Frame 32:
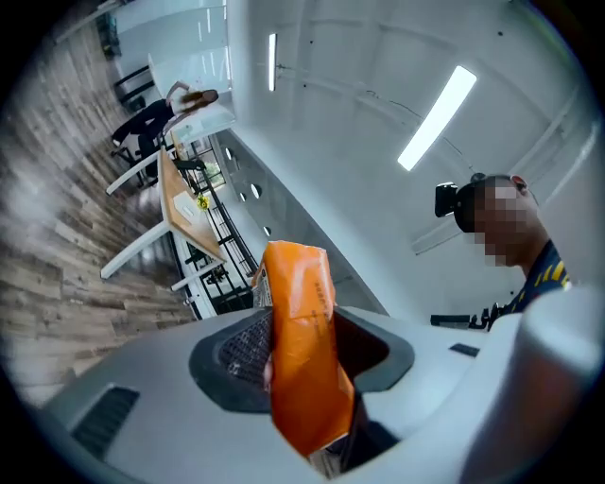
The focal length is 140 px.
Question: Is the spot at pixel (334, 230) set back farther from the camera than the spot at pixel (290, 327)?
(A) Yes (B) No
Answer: (A) Yes

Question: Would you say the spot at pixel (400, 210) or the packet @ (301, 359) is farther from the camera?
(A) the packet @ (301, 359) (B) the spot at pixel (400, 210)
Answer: (B) the spot at pixel (400, 210)

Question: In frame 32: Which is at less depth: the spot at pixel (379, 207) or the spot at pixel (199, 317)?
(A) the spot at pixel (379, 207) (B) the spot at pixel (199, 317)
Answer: (B) the spot at pixel (199, 317)

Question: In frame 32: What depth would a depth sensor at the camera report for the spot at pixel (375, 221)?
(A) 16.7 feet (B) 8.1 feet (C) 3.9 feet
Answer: (B) 8.1 feet

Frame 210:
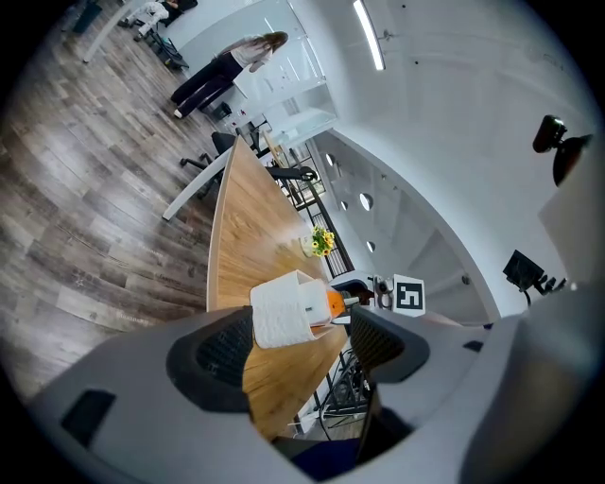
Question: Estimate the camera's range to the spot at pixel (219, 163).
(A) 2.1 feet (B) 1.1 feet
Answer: (A) 2.1 feet

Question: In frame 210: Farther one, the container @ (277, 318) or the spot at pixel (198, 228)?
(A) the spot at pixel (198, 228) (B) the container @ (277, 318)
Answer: (A) the spot at pixel (198, 228)

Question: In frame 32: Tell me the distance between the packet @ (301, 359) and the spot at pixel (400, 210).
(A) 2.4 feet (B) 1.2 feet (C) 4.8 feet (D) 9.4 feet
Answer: (D) 9.4 feet

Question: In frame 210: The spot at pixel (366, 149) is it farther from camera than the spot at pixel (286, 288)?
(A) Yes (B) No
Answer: (A) Yes

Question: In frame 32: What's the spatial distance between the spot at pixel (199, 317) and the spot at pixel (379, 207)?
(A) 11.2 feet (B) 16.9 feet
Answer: (A) 11.2 feet

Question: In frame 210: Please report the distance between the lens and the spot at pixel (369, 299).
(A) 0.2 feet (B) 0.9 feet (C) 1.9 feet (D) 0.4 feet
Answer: (B) 0.9 feet

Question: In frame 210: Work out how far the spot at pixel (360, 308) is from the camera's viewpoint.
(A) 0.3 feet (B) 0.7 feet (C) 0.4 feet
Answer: (A) 0.3 feet

